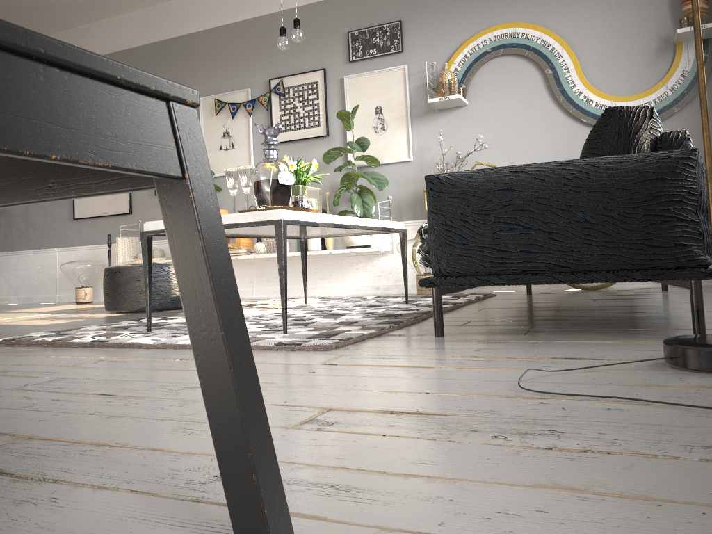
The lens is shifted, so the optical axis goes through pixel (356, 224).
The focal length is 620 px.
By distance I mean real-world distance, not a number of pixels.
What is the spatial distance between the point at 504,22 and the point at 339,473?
15.0 ft

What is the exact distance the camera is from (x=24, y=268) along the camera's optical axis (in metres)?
6.97

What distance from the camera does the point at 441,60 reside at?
16.4 ft

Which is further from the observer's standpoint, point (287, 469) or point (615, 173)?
point (615, 173)

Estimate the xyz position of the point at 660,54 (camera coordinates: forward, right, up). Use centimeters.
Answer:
(435, 216, 120)

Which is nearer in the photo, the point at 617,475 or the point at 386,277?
the point at 617,475

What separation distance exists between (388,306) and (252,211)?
118 cm

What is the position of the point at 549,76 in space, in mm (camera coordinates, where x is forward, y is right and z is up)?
(4622, 1455, 1118)

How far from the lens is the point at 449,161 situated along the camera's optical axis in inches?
191

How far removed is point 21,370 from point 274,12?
450 centimetres

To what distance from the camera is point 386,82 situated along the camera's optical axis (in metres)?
5.18

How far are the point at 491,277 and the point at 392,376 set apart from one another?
2.34ft

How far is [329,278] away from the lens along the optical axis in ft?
17.6

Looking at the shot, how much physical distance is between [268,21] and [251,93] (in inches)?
26.9

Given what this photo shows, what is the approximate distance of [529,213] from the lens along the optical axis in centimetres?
201

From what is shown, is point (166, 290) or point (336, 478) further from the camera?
point (166, 290)

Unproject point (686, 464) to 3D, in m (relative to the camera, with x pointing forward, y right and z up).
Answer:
(0.80, 0.43, -0.31)

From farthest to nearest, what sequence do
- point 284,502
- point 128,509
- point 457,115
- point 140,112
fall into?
point 457,115 → point 128,509 → point 284,502 → point 140,112

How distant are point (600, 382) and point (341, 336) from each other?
1.10 m

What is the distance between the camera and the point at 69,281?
6.66 meters

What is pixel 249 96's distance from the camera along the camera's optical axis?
574 centimetres

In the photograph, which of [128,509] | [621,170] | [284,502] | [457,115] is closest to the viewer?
[284,502]

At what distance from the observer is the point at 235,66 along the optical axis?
19.2ft
